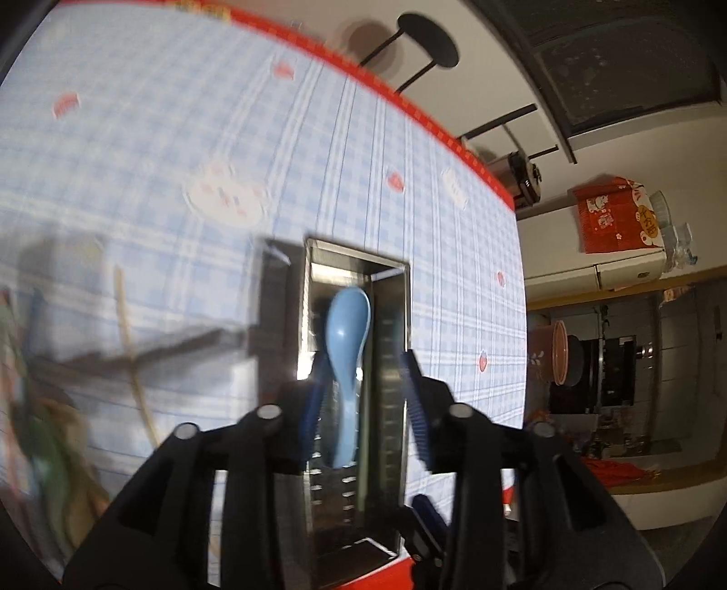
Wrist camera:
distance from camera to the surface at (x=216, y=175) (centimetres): 17.3
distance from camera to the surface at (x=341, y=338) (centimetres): 19.4
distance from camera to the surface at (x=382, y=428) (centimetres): 19.9
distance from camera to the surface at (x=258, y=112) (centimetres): 19.9
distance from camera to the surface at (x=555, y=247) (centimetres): 145.1
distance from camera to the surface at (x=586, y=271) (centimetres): 125.4
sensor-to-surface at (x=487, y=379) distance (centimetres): 36.9
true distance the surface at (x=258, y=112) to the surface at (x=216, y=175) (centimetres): 7.9
